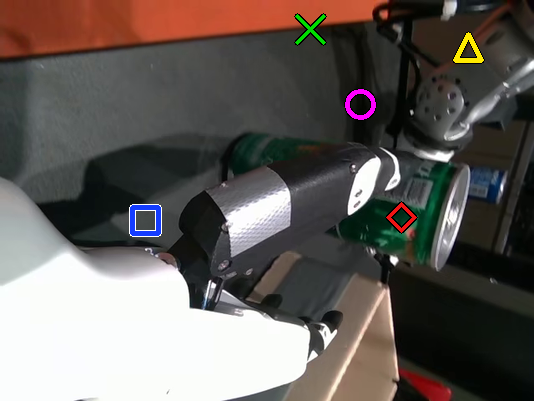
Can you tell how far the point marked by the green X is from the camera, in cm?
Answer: 22.2 cm.
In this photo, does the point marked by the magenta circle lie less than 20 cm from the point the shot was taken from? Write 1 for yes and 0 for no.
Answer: 0
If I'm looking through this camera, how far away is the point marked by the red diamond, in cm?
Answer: 16.3 cm.
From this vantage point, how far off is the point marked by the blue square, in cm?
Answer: 18.0 cm.
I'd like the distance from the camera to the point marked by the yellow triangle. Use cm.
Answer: 22.0 cm.
